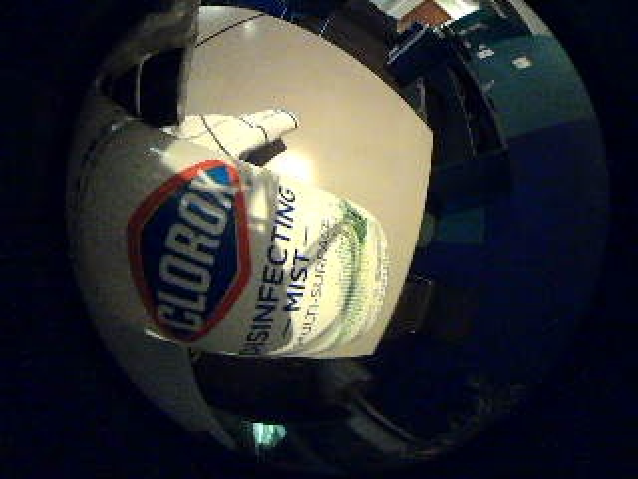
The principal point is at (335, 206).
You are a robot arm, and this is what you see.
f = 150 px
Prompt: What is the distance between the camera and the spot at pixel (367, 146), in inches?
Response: 14.1in

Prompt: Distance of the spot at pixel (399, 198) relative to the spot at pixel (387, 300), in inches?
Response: 10.7in

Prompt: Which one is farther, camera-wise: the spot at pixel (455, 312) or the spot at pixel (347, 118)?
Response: the spot at pixel (455, 312)

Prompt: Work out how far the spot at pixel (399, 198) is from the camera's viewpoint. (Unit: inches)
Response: 15.3in

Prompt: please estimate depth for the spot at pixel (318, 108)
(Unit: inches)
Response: 12.1in

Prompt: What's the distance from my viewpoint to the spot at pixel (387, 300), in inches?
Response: 13.1in

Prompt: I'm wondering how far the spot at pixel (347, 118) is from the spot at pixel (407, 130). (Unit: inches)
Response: 9.9in

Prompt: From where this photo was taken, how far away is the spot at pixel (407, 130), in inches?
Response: 18.1in

